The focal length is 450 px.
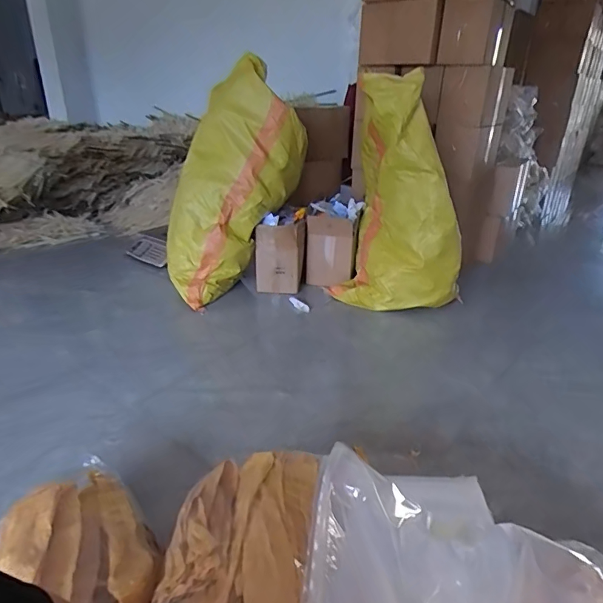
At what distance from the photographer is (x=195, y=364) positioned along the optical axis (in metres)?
1.506

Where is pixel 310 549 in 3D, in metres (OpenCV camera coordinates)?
(0.014, 0.372, 0.673)

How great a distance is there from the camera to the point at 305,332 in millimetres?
1704

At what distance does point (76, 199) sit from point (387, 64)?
75.44 inches

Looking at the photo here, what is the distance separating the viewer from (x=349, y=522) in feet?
2.571

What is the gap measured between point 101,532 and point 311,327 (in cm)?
109.2

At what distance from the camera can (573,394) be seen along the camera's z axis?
51.48 inches

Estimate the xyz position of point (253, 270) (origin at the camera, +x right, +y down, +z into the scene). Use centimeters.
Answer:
(-19.5, -12.4, 181.2)

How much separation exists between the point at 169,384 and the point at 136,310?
56.3cm

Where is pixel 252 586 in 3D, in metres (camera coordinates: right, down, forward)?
(-0.067, 0.386, 0.607)

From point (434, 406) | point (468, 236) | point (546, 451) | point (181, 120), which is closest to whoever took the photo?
point (546, 451)

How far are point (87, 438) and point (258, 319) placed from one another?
0.786m

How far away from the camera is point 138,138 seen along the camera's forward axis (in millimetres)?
2629

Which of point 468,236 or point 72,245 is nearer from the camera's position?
point 468,236

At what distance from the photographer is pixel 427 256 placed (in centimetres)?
161.9

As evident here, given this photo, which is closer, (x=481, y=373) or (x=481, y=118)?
(x=481, y=373)

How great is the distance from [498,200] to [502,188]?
0.057m

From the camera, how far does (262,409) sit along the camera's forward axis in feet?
4.367

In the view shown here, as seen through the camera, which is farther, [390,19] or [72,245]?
[72,245]

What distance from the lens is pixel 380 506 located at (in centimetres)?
79.7

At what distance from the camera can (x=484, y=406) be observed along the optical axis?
4.092 ft

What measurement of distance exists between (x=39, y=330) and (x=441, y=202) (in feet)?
4.995

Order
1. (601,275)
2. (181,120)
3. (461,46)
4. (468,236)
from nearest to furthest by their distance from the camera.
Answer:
(461,46), (468,236), (601,275), (181,120)
